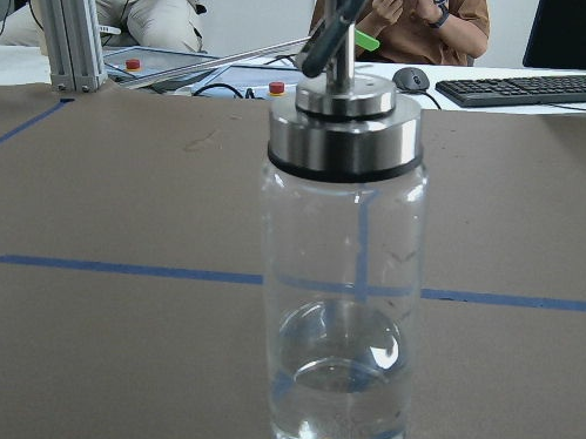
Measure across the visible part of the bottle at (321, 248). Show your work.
Actual span ≈ 5.5 cm
Endpoints: (263, 248), (422, 248)
Span in the image = 422 - 263 = 159 px
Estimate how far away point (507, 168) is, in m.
0.550
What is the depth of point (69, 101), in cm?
69.7
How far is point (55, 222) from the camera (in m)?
0.432
